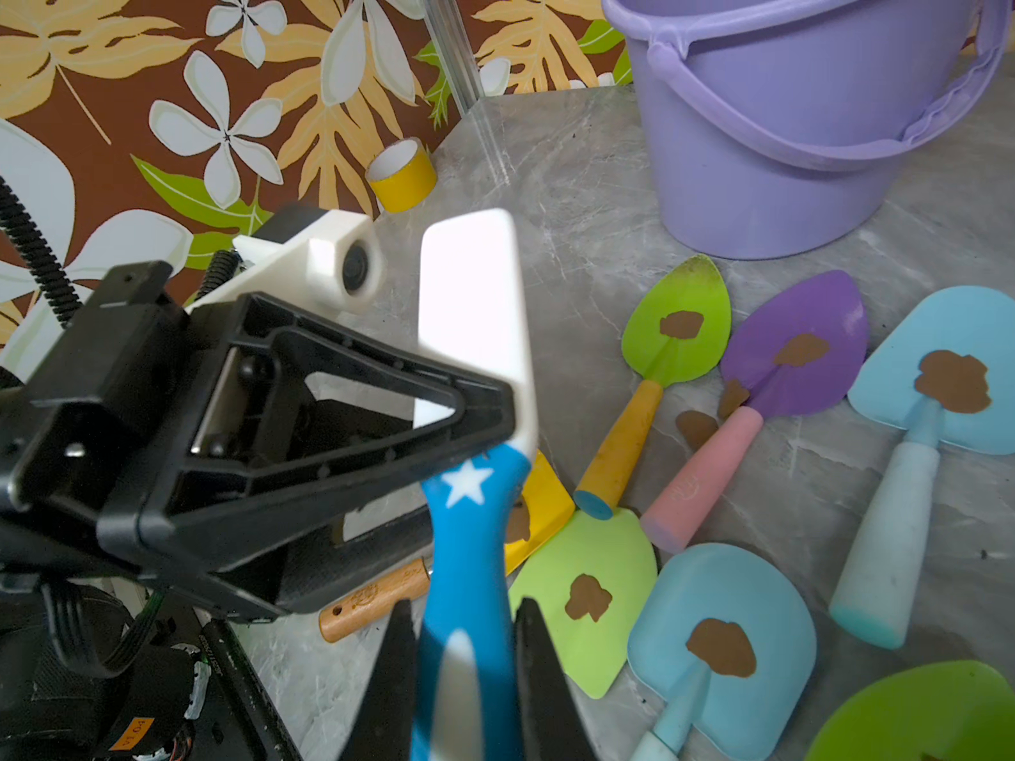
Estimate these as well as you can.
### If a background remover erased everything farther away than the nearer of the white five-pointed star near (464, 481) and the hand trowel near (945, 379), would the white five-pointed star near (464, 481) be erased?
no

### Someone ordered these by distance from the lens, farthest first: the hand trowel near (945, 379), then the white five-pointed star near (464, 481). Is that wrong or correct?
correct

### After turning the image 90 degrees counterclockwise, is the wooden handle near (369, 603) below or above the hand trowel near (945, 379)?
below

### Were the wrist camera rolled upside down about its lens axis, would the hand trowel near (945, 379) show up to the left or right of the pink handle near (681, 507)?
left

### After rotating the image 360 degrees, does the pink handle near (681, 507) appear to the left of the white five-pointed star near (464, 481)?
no

